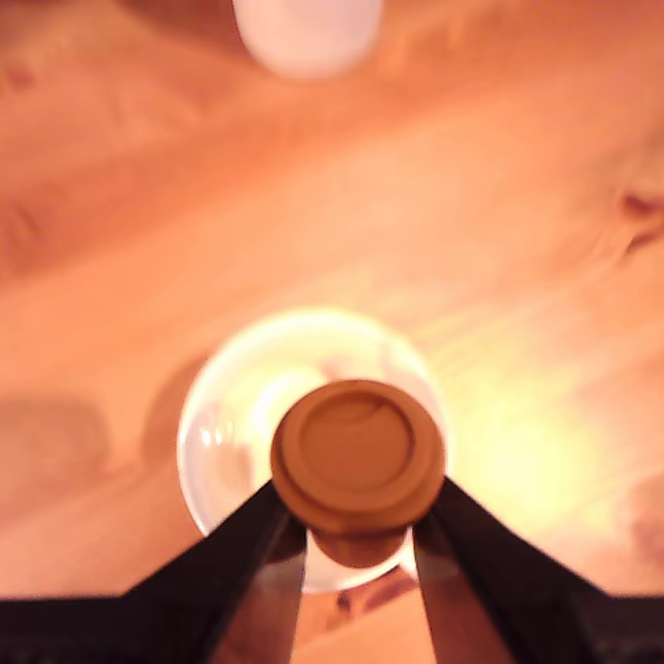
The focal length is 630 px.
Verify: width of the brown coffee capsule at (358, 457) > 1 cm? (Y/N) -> Y.
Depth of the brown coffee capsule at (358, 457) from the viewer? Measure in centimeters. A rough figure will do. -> It's 9 cm away.
